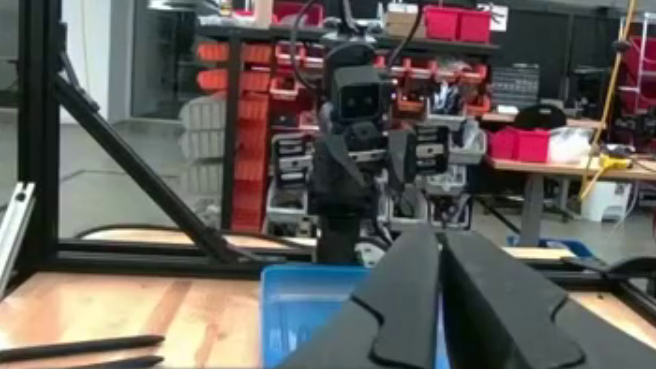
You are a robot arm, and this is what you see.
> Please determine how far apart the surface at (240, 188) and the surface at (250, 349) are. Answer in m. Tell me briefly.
It comes to 2.1 m.
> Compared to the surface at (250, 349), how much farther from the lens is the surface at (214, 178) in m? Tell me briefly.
Close to 2.2 m.
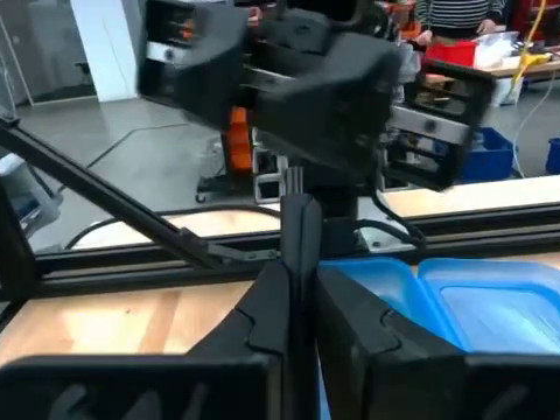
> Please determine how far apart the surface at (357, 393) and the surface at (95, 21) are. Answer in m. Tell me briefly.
It comes to 5.6 m.
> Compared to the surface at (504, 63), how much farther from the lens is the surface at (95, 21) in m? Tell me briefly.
Close to 2.7 m.
